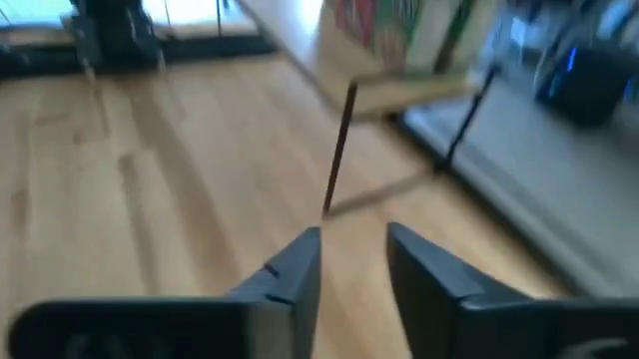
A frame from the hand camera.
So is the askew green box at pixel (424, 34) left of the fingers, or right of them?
right
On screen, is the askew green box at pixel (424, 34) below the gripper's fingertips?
no
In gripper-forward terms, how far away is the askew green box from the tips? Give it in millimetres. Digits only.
249
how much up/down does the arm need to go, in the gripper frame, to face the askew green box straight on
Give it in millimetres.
up: 77
